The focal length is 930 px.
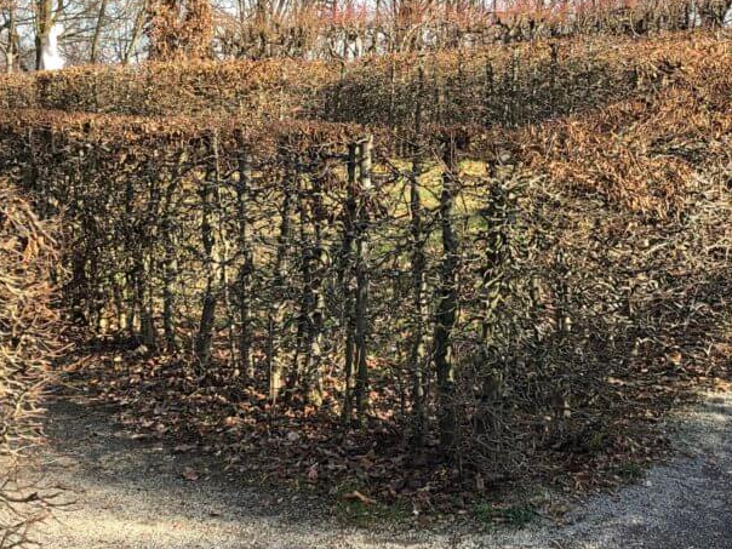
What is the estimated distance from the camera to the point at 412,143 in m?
5.62

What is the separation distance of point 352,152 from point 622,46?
28.3ft

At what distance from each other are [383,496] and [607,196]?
2225 mm

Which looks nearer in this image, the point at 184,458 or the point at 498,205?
the point at 498,205

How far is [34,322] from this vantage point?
198 inches

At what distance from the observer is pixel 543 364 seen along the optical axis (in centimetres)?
536

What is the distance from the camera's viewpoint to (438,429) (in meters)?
5.78

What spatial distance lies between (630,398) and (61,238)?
522 cm

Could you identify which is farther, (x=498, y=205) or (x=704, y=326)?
(x=704, y=326)

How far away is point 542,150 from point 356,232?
1.23 m

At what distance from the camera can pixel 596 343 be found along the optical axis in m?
5.61

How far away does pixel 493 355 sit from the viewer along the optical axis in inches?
206

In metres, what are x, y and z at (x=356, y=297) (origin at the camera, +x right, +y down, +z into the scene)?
(-0.05, 0.14, 5.91)

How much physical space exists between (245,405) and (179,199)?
169cm

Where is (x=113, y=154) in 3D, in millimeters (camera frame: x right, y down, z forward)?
(-2071, -993, 7895)

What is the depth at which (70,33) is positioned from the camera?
3186 cm

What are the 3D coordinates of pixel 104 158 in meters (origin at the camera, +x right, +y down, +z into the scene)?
(-2.16, -0.97, 7.99)

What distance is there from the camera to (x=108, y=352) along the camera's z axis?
26.8 feet

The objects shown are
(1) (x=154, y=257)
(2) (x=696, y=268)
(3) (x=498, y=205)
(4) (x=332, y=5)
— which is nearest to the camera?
(3) (x=498, y=205)

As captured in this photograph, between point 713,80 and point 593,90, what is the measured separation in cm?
446

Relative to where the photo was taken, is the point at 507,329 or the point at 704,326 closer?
the point at 507,329

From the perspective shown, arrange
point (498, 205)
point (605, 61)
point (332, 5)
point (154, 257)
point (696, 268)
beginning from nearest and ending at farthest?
point (498, 205), point (696, 268), point (154, 257), point (605, 61), point (332, 5)

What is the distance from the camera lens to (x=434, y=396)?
5.75m
